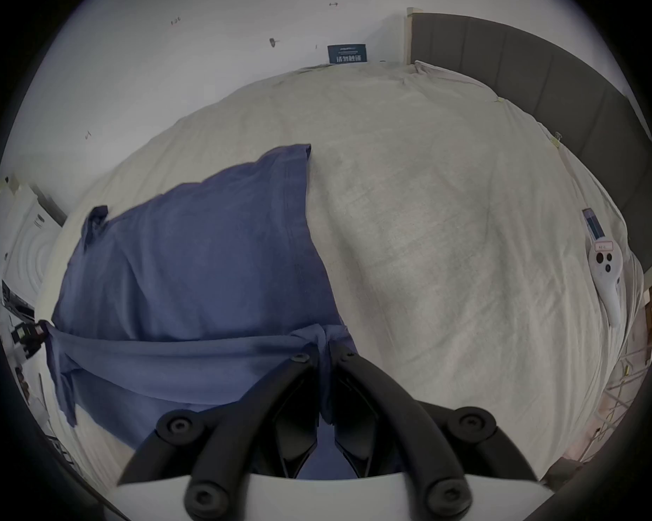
**Question:** Estimate the depth separation of the point at [212, 313] relative to the point at [466, 388].
[A] 4.1 cm
[B] 2.1 cm
**Answer:** A

**Question:** Which is further into the scene, the point at [254, 177] or the point at [401, 401]?
[A] the point at [254, 177]
[B] the point at [401, 401]
**Answer:** A

**Question:** How big is the depth gap between the point at [475, 137] and the point at [350, 343]?
[A] 4.4 cm
[B] 1.0 cm
[C] 9.1 cm
[D] 2.1 cm
**Answer:** C

**Question:** Where along the depth axis is the point at [379, 255], counting from the camera?
[A] 9.0 cm
[B] 14.7 cm
**Answer:** B

